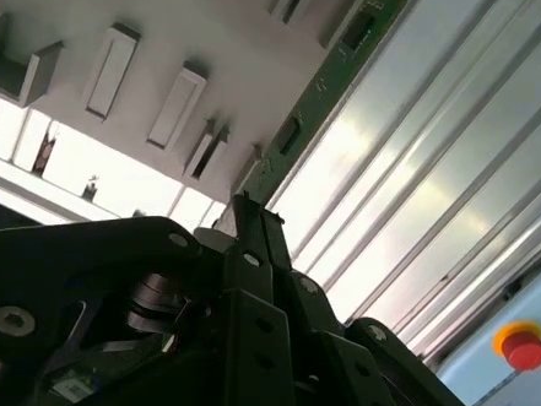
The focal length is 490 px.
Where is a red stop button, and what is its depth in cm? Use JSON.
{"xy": [524, 348], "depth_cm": 35.5}
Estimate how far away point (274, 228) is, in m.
0.15
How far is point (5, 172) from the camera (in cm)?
35.4
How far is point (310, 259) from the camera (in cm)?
38.5
